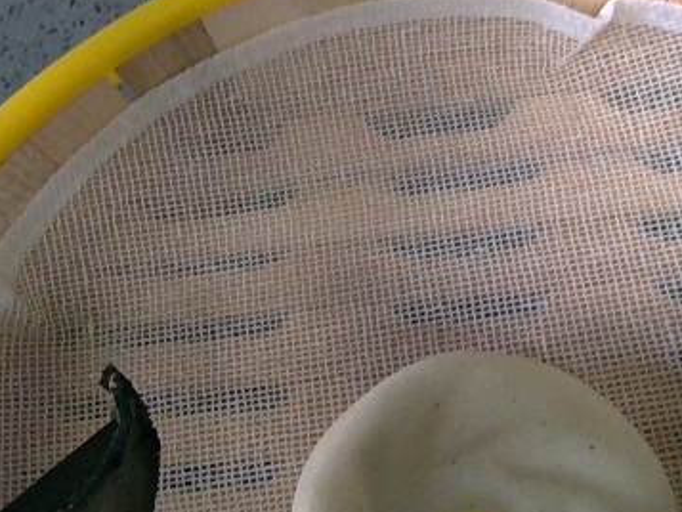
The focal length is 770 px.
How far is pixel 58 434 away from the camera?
14.1 centimetres

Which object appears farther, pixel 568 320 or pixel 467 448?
pixel 568 320

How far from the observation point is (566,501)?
0.320ft

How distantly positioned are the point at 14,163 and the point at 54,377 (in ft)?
0.130

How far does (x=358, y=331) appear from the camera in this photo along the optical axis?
0.475 feet

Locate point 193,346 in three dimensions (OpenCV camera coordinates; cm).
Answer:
(-2.8, 1.7, 14.7)

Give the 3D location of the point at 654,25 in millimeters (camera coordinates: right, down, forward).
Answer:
(60, -44, 142)

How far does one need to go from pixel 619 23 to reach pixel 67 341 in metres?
0.121

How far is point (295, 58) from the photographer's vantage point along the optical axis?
0.491ft

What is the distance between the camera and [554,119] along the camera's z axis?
15.3 centimetres

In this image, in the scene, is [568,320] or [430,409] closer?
[430,409]

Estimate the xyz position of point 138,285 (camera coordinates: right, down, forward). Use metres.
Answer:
(-0.039, 0.006, 0.151)

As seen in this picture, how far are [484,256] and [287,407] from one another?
1.85 inches

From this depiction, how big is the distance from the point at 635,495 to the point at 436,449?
28mm

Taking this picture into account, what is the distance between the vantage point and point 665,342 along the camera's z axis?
5.32 inches

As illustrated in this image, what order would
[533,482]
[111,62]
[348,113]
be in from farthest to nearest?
[348,113] > [111,62] > [533,482]

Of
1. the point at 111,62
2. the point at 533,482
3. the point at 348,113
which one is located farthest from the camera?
the point at 348,113

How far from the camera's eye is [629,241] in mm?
143

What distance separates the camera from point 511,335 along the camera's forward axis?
14.0cm

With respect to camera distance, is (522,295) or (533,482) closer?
(533,482)

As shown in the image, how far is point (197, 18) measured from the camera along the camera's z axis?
13.6 centimetres

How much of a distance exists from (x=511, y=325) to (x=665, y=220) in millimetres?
37

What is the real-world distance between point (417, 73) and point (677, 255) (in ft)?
0.205
